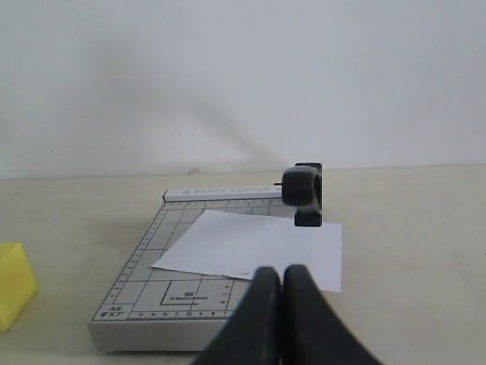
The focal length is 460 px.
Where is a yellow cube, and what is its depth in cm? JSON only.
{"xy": [8, 279], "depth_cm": 45.1}
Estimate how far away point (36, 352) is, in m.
0.417
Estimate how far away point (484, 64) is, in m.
0.624
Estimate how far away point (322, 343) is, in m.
0.080
